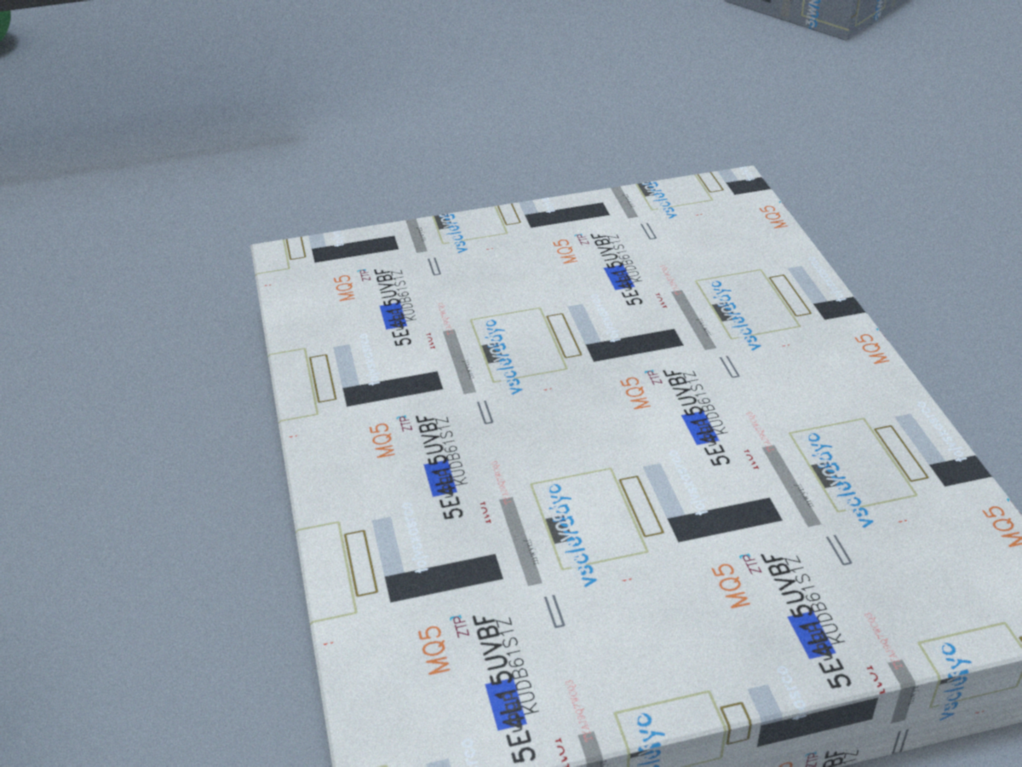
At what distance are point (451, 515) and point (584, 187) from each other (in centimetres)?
21.3

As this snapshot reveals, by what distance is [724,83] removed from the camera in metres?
0.57

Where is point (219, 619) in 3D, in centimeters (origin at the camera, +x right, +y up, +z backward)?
(-8.0, -6.5, -34.1)

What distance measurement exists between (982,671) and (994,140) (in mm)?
304

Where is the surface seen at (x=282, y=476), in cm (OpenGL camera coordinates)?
(-7.0, -2.9, -38.2)

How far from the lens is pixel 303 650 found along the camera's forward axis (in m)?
0.33

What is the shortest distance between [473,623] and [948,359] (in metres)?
0.20

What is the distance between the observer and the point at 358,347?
0.38 m

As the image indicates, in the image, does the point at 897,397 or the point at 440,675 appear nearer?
the point at 440,675

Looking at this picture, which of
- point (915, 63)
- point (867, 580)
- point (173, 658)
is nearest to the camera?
point (867, 580)

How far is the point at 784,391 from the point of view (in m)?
0.36

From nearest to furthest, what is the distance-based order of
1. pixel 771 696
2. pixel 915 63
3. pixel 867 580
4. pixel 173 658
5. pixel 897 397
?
pixel 771 696, pixel 867 580, pixel 173 658, pixel 897 397, pixel 915 63

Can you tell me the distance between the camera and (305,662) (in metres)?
0.33

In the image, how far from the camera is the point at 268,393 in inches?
16.22

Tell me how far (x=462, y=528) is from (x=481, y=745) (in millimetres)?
65

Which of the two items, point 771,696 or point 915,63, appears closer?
point 771,696

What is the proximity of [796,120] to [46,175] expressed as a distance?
320 millimetres

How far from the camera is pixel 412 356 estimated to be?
37.8 cm

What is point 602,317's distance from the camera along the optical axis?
1.281ft

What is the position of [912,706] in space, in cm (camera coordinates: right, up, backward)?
(9.4, -7.6, -29.1)

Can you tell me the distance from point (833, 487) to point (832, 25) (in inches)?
13.27

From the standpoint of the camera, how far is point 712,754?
0.28 metres

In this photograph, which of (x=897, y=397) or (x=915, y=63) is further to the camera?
(x=915, y=63)
